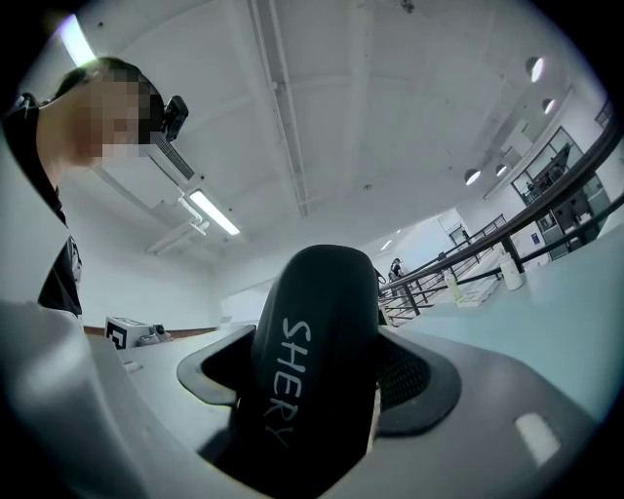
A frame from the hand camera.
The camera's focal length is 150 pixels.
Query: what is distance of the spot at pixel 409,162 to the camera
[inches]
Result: around 131.4 inches
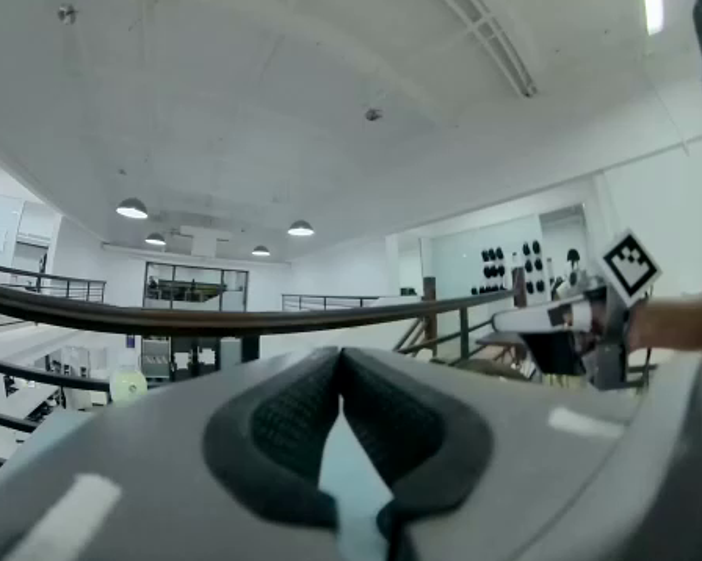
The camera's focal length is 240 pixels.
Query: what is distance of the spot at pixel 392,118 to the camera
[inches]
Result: around 121.1 inches
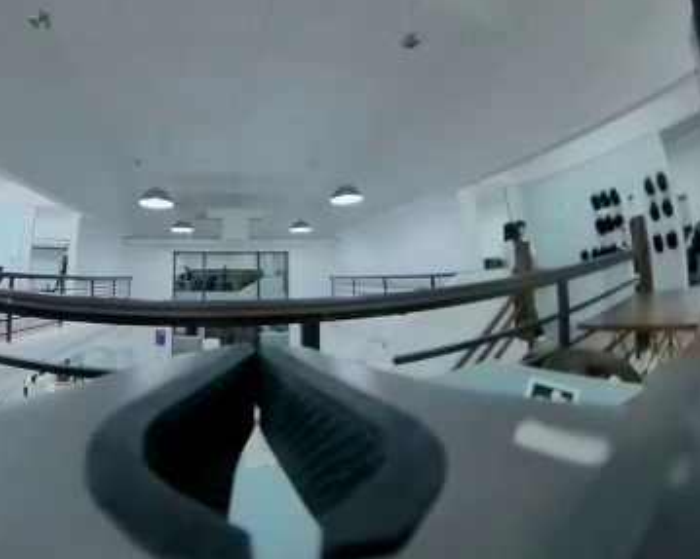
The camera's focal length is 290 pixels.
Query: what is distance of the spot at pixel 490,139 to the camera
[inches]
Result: around 144.8 inches
